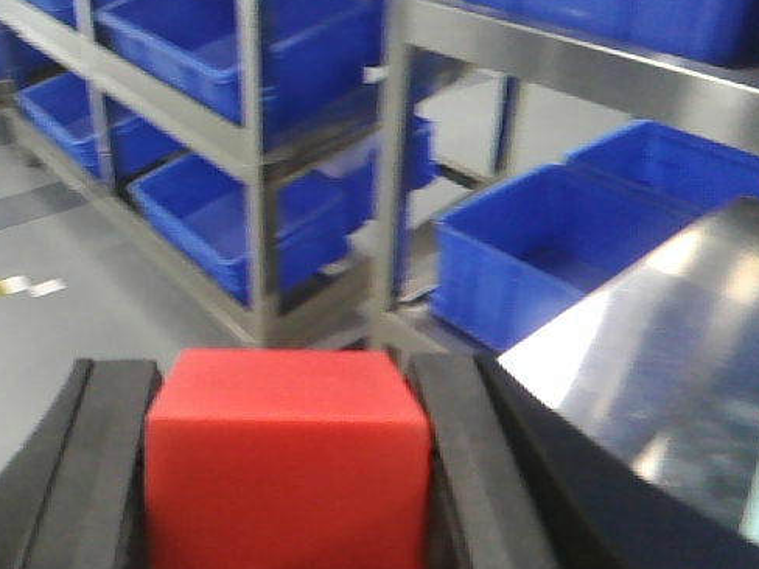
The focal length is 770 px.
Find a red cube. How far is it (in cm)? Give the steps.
Location: (288, 454)
Edge pixels: (146, 474), (428, 474)
Span in the image = 428 - 146 = 282 px
Real span ~ 3.3 cm
Distance = focal length * real span / span in the image = 770 * 3.3 / 282 = 9.0 cm
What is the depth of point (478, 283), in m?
1.08
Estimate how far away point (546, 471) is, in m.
0.08
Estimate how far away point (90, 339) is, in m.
1.84
